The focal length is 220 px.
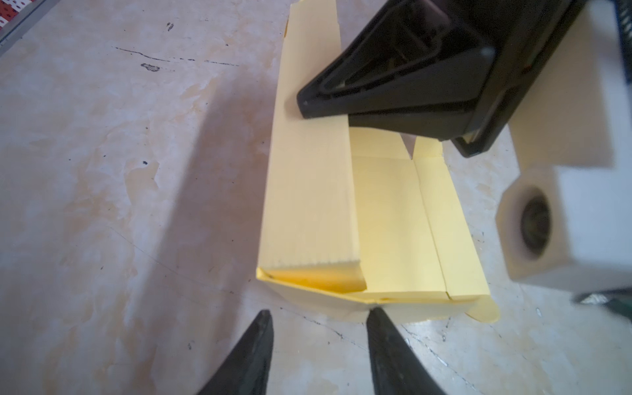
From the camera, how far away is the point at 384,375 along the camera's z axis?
0.246 ft

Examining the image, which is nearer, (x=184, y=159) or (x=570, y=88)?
(x=570, y=88)

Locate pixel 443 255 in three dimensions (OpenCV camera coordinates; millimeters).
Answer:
(114, 52, 207)

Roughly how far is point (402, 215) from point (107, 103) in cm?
33.0

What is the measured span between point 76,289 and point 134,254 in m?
0.041

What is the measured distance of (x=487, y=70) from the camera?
86 mm

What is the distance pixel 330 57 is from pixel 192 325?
20.4cm

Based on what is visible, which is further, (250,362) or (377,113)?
(377,113)

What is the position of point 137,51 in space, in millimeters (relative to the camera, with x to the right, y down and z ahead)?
(-226, -165, 274)

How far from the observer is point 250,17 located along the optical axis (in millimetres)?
331

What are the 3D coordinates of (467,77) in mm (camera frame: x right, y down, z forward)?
(58, -43, 88)

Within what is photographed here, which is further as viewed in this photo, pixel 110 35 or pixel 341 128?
pixel 110 35

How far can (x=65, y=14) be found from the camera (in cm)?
28.1

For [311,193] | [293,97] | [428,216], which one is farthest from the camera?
[428,216]

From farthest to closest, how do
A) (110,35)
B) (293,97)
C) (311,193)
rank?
(110,35) → (293,97) → (311,193)

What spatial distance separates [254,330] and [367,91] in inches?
3.94

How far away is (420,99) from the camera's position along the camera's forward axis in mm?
98

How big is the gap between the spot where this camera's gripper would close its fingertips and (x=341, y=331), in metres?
0.108

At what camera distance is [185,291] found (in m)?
0.181

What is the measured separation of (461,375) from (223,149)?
29.4 cm

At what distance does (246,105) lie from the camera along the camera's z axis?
0.265 meters

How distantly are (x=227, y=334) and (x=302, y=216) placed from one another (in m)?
0.144

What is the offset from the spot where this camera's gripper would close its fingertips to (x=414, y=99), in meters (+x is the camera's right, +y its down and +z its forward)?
(0.042, -0.090, 0.004)

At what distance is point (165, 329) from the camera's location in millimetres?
169

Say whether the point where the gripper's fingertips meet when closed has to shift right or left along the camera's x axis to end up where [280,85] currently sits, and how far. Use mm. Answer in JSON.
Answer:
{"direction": "left", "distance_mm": 22}

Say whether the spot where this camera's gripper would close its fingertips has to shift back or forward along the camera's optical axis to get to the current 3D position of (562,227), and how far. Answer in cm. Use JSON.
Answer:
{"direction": "back", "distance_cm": 3.7}

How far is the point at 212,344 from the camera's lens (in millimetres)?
170
